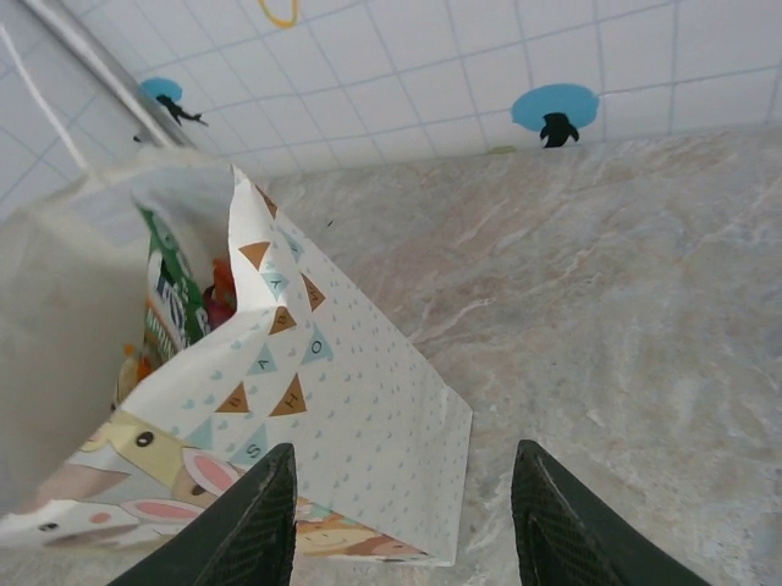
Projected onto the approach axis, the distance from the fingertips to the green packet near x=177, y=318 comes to 4.8 in.
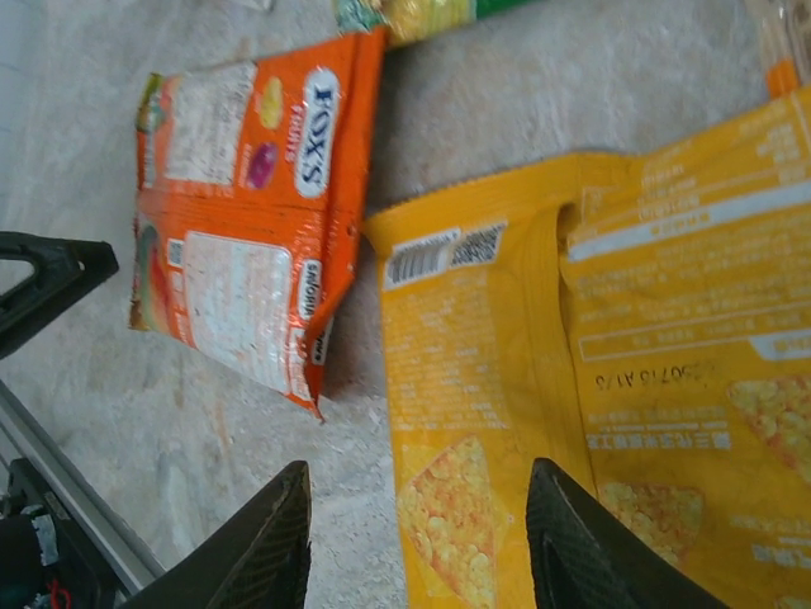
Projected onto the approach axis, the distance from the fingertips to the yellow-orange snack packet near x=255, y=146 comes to 4.9 in.
